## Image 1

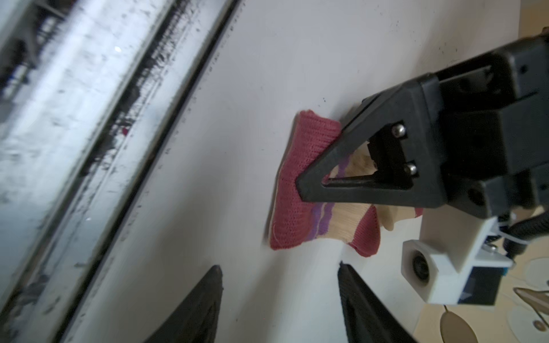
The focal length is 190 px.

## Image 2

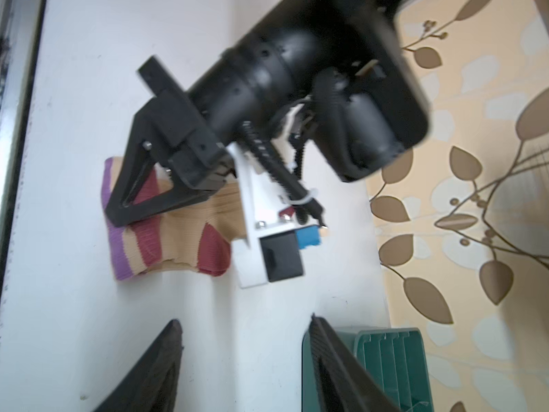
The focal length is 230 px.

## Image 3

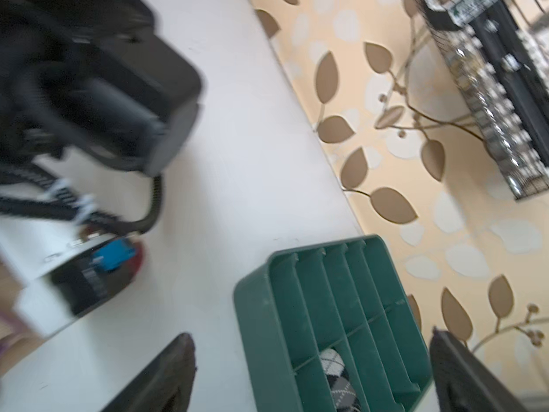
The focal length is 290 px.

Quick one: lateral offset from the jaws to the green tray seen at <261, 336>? Left by 0.056 m.
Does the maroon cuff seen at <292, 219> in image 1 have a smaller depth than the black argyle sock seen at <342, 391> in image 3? Yep.
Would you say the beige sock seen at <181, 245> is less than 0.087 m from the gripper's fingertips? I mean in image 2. Nope.
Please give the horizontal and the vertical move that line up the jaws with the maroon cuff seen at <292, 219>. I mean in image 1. Right by 0.009 m, up by 0.003 m.
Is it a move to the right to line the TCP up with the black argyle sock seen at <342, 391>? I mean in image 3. Yep.
